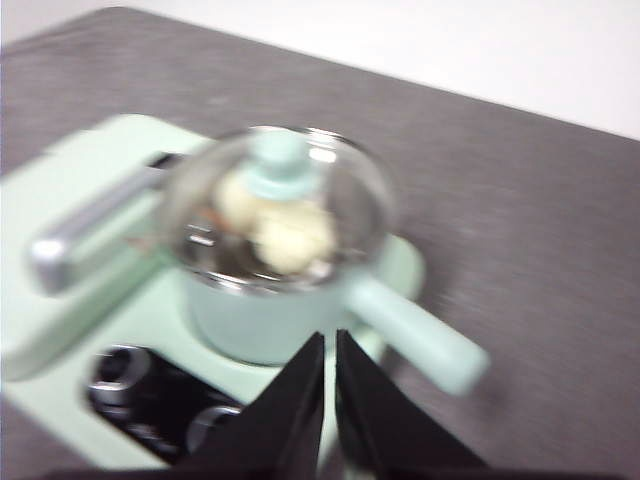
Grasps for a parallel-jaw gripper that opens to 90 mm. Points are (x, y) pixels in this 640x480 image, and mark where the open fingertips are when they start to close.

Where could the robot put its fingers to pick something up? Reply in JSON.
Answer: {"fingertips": [[114, 331], [139, 435]]}

